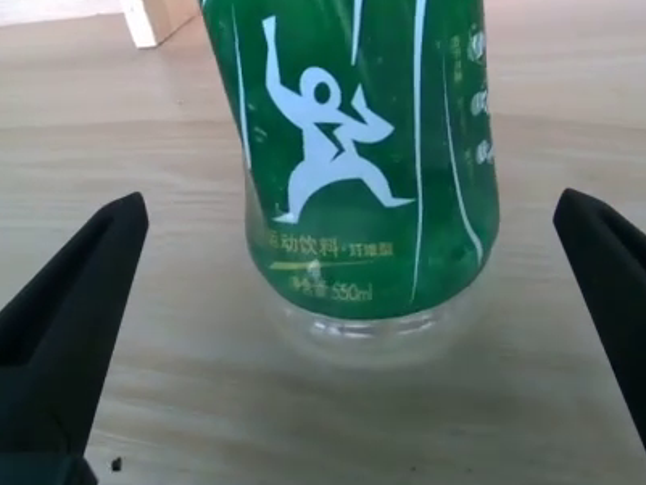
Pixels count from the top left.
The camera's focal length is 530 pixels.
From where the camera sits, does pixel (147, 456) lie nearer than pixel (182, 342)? yes
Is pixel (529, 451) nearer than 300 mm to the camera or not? yes
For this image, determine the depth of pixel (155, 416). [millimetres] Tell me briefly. It's 152 mm away.
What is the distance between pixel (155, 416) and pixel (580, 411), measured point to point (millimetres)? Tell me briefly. 115 mm
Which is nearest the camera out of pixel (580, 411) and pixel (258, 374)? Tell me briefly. Pixel (580, 411), I think.
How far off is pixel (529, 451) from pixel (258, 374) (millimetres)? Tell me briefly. About 76 mm, straight-line.
